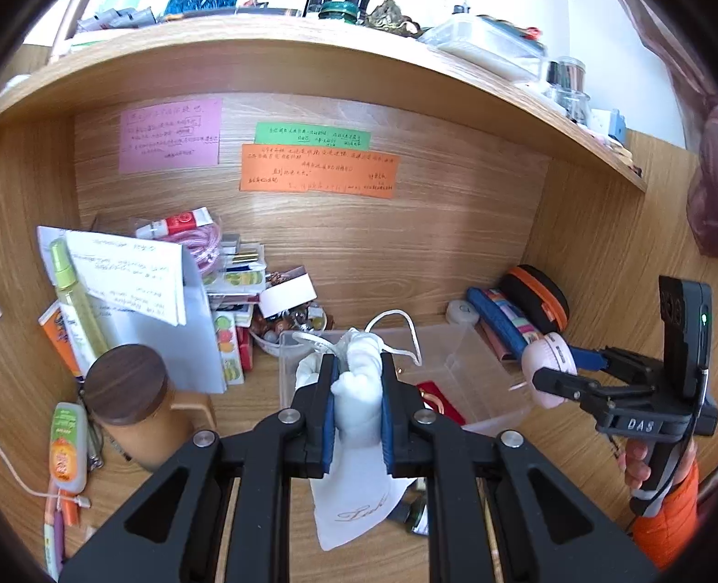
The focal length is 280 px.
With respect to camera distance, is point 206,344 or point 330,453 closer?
point 330,453

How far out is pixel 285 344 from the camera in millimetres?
312

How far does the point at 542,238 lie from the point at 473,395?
34.0 cm

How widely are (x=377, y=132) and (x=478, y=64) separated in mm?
230

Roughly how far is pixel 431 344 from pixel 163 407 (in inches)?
13.08

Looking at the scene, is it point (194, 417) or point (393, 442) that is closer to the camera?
point (393, 442)

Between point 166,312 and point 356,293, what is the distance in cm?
30.5

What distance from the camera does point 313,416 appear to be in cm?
7.8

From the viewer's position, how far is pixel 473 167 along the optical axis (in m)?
0.393

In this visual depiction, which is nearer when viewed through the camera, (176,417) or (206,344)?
(176,417)

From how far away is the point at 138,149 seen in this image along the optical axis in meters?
0.242

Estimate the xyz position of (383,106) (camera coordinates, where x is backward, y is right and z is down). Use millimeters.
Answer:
(-309, 32, -240)

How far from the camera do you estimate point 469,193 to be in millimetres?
418

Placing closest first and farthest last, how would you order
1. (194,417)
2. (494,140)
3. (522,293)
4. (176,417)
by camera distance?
(176,417)
(194,417)
(494,140)
(522,293)

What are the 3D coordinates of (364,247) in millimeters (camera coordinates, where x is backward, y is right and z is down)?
(-420, 9, -66)

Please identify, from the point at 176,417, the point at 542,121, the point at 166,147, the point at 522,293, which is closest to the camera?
the point at 542,121

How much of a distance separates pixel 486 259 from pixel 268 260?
393 mm

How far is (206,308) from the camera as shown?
0.251 m

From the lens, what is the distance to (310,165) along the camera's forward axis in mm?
333

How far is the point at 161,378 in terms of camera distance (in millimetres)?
182

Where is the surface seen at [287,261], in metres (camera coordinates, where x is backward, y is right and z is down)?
(-0.395, -0.102, -0.042)

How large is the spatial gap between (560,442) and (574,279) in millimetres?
280

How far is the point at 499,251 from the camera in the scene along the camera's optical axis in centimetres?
50.1
